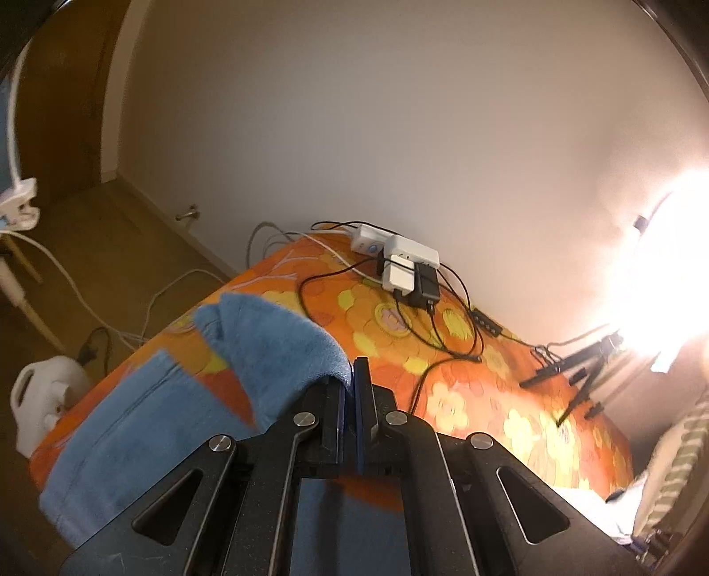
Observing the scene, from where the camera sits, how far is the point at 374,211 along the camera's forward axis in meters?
0.52

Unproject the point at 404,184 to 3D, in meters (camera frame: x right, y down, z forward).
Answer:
(0.091, -0.208, 0.476)

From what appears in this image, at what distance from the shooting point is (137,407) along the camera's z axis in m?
0.16

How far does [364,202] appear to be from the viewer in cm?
51.7

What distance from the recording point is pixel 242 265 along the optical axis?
0.75 metres

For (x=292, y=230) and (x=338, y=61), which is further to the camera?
(x=292, y=230)

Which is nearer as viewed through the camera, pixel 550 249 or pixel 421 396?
pixel 421 396

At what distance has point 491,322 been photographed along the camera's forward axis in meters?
0.46

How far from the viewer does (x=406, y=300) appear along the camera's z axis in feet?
1.39

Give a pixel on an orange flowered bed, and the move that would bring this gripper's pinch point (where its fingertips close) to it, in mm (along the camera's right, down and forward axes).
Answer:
(487, 377), offset (205, 89, 251)

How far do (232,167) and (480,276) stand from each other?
0.63 metres

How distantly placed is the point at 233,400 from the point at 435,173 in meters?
0.46

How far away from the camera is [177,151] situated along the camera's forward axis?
0.64 m

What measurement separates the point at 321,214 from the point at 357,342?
334 millimetres

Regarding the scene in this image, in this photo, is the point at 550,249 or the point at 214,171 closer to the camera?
the point at 550,249

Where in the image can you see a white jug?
[40, 398]

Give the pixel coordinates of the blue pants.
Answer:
(132, 425)

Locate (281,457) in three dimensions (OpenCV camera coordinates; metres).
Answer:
(-0.020, 0.043, 0.063)

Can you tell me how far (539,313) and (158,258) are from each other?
1.03 metres

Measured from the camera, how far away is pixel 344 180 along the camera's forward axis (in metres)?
0.51
